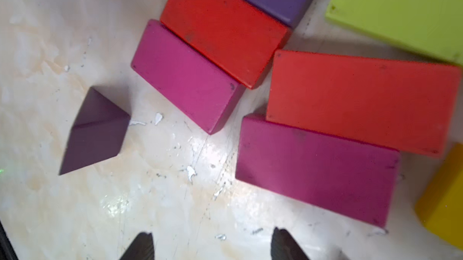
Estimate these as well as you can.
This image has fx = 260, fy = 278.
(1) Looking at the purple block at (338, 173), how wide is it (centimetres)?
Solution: 3 cm
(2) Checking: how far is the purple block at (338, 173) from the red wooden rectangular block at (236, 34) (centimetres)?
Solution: 7 cm
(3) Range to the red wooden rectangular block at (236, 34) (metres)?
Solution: 0.12 m
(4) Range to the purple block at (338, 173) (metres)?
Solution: 0.10 m
